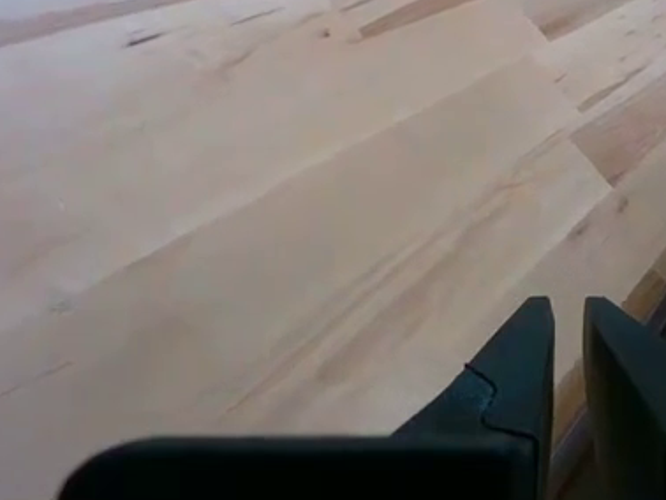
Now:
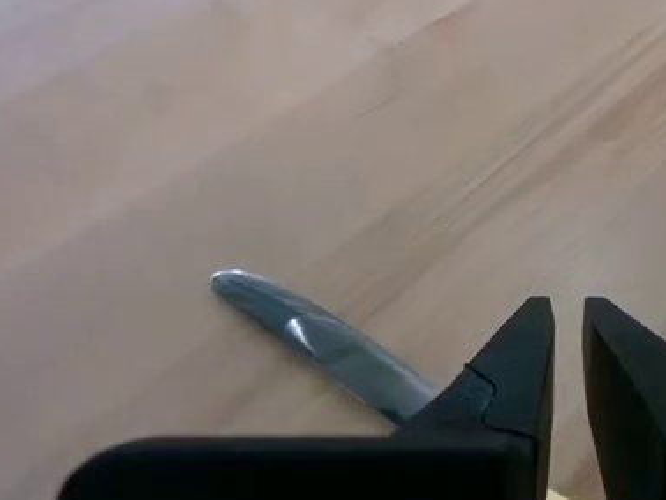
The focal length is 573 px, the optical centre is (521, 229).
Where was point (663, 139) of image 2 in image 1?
[399, 376]
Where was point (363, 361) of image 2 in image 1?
out of view
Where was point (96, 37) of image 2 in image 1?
out of view
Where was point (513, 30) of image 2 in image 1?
[233, 268]
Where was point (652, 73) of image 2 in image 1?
[391, 303]
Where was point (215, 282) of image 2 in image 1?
out of view
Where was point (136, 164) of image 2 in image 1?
out of view
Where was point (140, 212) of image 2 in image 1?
out of view
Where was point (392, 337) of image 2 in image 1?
out of view
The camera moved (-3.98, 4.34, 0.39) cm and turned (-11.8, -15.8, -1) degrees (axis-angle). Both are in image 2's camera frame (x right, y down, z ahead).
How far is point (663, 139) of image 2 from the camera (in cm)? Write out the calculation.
Match in image 1: (399, 376)
Lens distortion: small
Without the rotation = (399, 376) rotated by (11.8, 15.8, 1) degrees = (559, 252)
Shift in y = 252 - 139 = 113 px
Pixels from centre = 252 - 229 = 23 px
Depth = (focal length * move down - pixels from centre * move ahead) / shift = (573 * 4.34 - 23 * 0.39) / 113 = (2486.82 - 8.97) / 113 = 2477.85 / 113 = 21.9 cm
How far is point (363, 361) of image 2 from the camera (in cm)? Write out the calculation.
Match in image 1: out of view, so can't triangulate
Depth: about 16.9 cm
